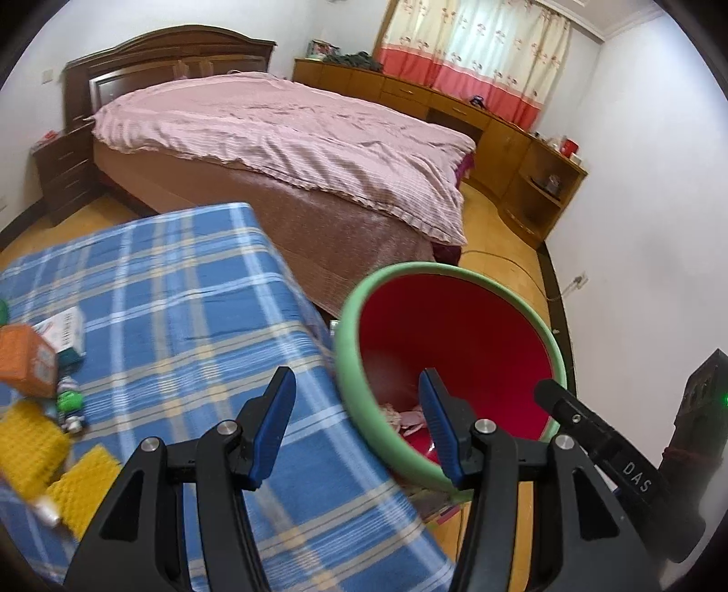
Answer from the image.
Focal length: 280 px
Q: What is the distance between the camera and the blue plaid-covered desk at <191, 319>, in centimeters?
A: 21.2 centimeters
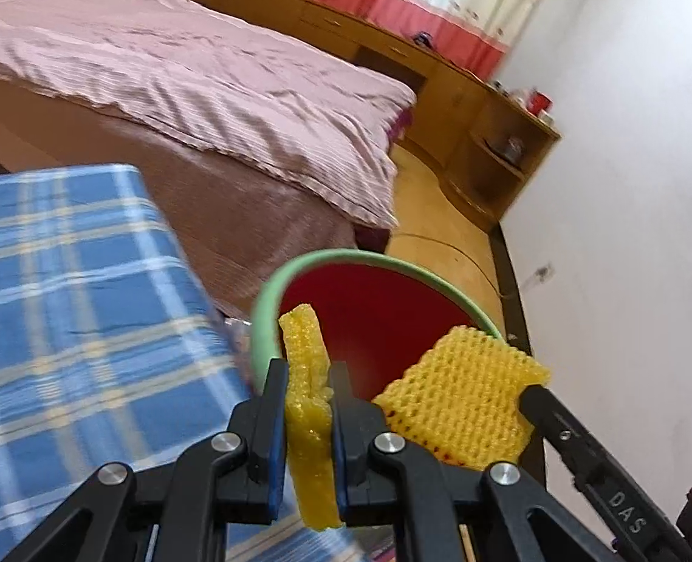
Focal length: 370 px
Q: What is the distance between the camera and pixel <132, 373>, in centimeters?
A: 20.2 centimeters
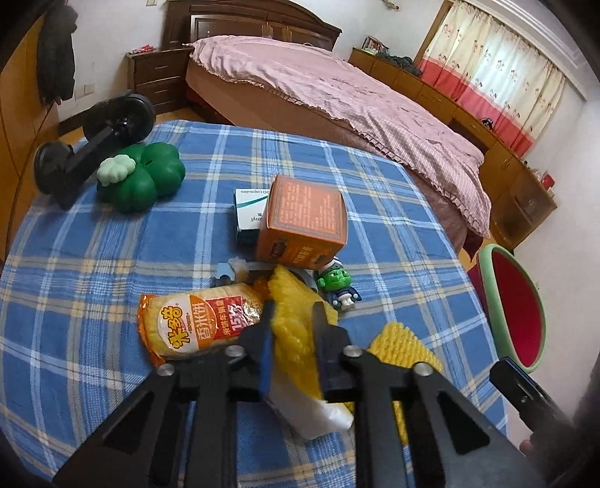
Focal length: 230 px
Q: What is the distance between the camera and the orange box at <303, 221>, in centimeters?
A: 13.3 centimeters
